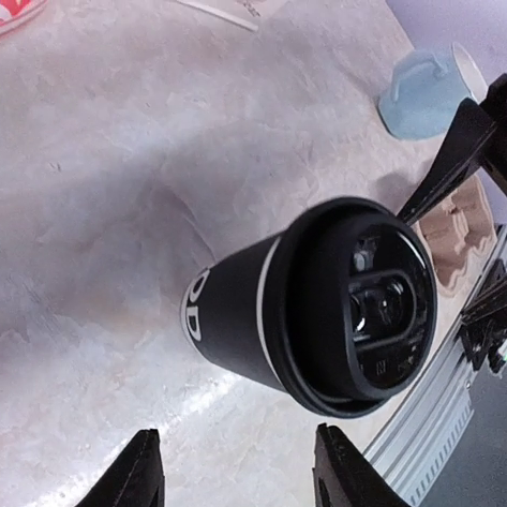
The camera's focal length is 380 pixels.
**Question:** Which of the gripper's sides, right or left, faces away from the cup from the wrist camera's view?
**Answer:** left

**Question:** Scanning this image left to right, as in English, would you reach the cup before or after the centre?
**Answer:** after

